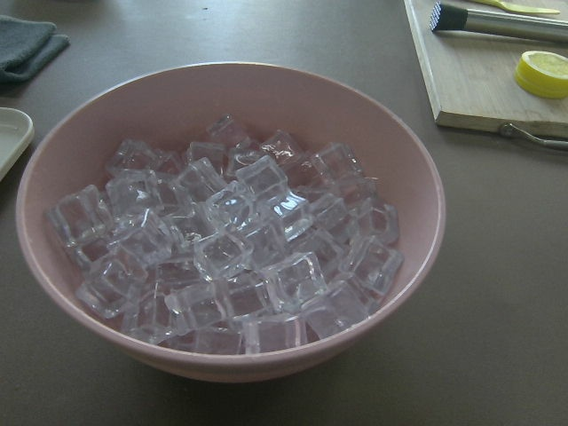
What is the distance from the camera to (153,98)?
0.258m

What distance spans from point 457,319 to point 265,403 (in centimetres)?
13.2

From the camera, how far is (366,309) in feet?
0.640

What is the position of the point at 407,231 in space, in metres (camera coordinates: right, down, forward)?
(0.066, 0.008, 0.221)

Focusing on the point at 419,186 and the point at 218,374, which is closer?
the point at 218,374

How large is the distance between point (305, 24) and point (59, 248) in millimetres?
446

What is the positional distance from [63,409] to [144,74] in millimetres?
332

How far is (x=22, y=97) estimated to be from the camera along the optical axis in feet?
1.279

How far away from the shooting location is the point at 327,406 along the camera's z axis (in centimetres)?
22.4

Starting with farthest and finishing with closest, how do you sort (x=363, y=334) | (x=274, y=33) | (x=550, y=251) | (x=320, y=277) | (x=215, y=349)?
(x=274, y=33)
(x=550, y=251)
(x=320, y=277)
(x=215, y=349)
(x=363, y=334)

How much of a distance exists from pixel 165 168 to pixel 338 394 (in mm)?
167

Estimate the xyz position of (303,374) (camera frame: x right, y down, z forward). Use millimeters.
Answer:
(11, 90, 235)

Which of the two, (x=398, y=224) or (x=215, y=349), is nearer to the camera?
(x=215, y=349)

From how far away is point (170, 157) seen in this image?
10.25 inches

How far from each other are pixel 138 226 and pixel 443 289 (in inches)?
7.85

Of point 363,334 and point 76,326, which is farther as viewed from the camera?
point 76,326

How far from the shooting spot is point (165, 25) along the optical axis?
50.6cm

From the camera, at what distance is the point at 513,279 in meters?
0.288

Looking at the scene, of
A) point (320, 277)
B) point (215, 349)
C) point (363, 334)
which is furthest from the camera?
point (320, 277)

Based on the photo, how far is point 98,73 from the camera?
0.426m

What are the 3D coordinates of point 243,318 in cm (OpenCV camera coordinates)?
(-1.9, 4.9, 19.5)

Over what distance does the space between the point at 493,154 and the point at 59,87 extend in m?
0.420

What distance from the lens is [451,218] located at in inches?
12.69
